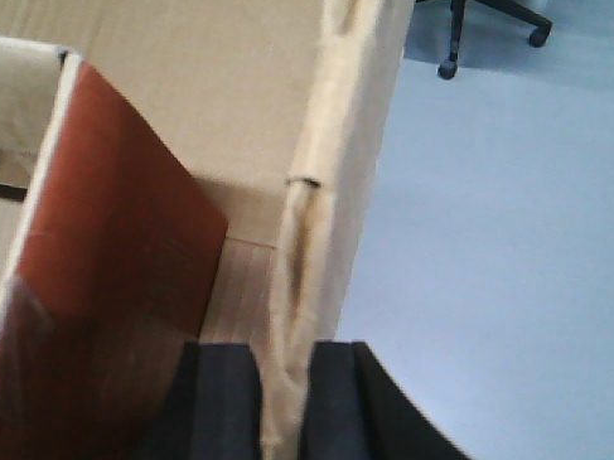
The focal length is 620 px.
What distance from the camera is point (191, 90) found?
0.304m

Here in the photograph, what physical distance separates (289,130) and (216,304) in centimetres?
9.0

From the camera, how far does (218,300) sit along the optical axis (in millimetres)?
285

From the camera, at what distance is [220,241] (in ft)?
0.937

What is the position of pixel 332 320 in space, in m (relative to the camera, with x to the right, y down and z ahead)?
(0.006, 0.022, 0.153)

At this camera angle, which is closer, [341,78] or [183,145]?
[341,78]

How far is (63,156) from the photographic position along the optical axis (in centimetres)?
17.0

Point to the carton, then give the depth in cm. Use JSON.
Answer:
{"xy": [187, 49], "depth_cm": 30.9}

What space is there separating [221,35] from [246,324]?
0.471ft

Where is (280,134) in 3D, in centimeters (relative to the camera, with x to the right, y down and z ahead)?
(-1.3, -4.6, 29.9)

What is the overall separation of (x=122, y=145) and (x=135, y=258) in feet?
0.126

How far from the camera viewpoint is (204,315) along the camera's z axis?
28.2cm

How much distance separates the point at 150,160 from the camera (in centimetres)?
21.1

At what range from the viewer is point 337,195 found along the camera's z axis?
11.4cm

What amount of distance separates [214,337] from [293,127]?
4.17 inches

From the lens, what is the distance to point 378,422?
0.090 m

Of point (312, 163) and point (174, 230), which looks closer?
point (312, 163)

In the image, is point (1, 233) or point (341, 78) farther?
point (1, 233)
